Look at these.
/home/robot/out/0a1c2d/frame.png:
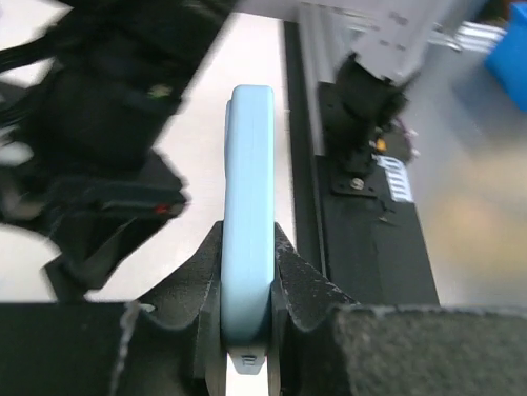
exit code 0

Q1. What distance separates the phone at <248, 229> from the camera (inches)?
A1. 4.0 inches

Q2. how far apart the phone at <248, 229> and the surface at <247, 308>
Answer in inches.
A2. 0.7 inches

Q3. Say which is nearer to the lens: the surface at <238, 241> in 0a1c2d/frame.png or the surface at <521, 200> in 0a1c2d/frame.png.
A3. The surface at <238, 241> in 0a1c2d/frame.png

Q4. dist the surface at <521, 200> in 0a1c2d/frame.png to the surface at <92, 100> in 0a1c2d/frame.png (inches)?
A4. 24.9 inches

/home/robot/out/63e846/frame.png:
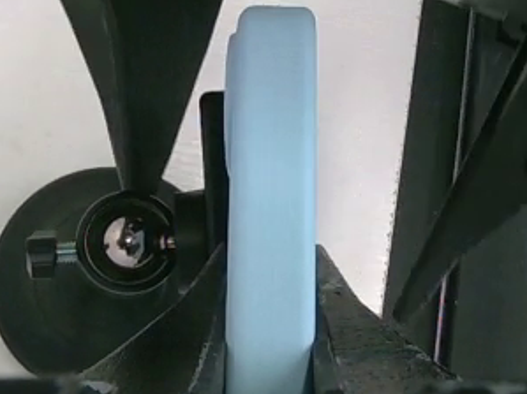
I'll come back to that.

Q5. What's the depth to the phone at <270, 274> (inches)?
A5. 4.0 inches

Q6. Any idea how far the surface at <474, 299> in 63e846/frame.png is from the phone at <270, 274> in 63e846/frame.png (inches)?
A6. 11.9 inches

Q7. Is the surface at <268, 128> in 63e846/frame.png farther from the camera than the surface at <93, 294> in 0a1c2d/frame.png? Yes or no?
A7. No

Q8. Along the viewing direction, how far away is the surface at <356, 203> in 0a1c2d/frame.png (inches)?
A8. 21.0 inches

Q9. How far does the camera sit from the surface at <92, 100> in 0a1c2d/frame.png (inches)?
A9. 6.3 inches

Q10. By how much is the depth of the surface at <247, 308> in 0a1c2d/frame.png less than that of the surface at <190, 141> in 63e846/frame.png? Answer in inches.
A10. 11.4 inches

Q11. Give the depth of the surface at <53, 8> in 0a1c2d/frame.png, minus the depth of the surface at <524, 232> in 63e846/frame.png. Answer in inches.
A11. 8.0 inches

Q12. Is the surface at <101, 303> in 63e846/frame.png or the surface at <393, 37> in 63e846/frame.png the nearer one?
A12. The surface at <101, 303> in 63e846/frame.png

